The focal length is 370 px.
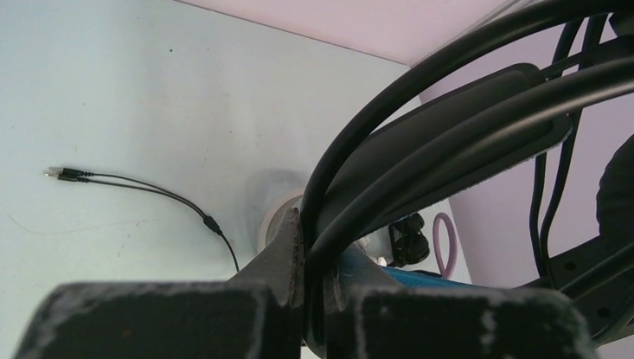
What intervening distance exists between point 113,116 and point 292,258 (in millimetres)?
536

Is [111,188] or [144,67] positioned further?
[144,67]

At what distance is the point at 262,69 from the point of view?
0.723 metres

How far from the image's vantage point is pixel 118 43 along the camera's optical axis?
1.864 feet

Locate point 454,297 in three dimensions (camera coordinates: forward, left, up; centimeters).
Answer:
(3.4, -1.3, -1.1)

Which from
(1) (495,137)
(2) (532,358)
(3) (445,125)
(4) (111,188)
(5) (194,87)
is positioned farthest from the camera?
(5) (194,87)

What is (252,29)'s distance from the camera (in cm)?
74.1

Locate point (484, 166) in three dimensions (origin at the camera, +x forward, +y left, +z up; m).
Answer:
(0.083, -0.038, 0.003)

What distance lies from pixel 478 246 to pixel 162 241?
0.755 metres

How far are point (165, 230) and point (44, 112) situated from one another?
217 mm

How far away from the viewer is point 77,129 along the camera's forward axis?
499mm

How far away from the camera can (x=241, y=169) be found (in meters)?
0.629

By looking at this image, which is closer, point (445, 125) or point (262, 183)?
point (445, 125)

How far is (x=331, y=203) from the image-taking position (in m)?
0.110

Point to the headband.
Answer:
[445,127]

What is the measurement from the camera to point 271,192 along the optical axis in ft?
2.132

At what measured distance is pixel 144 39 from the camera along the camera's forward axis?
596 millimetres

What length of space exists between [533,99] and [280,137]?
63.7 centimetres
